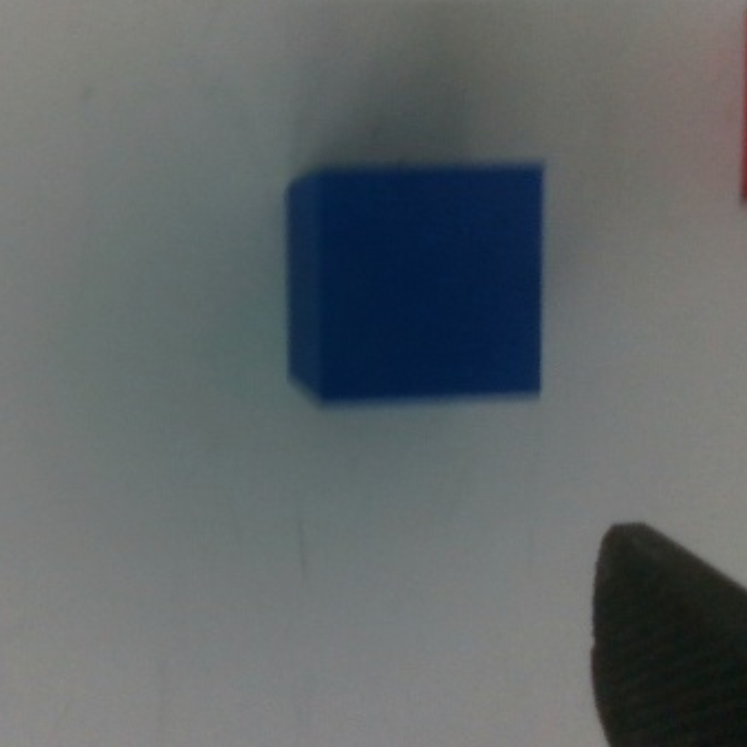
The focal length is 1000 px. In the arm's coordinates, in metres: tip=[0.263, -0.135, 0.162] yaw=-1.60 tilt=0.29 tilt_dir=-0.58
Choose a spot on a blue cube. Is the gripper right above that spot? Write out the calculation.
Blue cube: at (415, 239)
Spot straight below the gripper: (193, 407)
Gap right in the picture ≈ 0.046 m
Gap up in the picture ≈ 0.042 m
Picture right, in the arm's axes = (cos(yaw), sin(yaw)) = (cos(-1.60), sin(-1.60)) = (-0.029, -1.000)
Picture up, in the arm's axes = (-sin(yaw), cos(yaw)) = (1.000, -0.029)
Move = gap right · picture right + gap up · picture up = 0.046 · (-0.029, -1.000) + 0.042 · (1.000, -0.029) = (0.041, -0.047) m
Goal = tip + move = (0.263, -0.135) + (0.041, -0.047) = (0.304, -0.182) m
Length of the move = √(0.041² + (-0.047)²) = 0.062 m
Lined up (within 0.02 m)? 0.062 ≥ 0.02, so no
